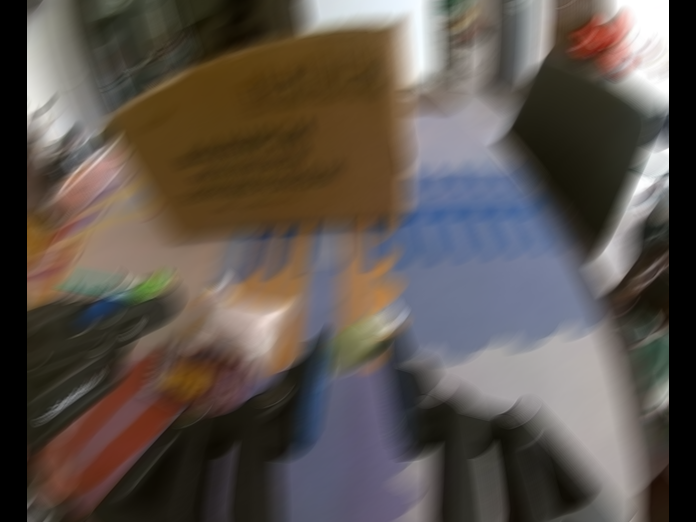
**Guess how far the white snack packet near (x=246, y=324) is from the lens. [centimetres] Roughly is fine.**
16

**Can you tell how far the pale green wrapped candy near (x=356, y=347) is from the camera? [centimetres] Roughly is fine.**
11

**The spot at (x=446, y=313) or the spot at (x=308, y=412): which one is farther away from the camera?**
spot at (x=446, y=313)

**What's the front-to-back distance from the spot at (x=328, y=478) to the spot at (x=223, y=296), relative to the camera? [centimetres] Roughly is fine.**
6

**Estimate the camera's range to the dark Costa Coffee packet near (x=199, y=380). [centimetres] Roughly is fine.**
15

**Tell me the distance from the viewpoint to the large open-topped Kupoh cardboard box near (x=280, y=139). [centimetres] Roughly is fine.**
16

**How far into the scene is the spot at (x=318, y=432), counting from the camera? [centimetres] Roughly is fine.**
13

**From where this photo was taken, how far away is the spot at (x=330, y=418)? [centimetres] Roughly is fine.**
14

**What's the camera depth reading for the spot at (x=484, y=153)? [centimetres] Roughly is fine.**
29

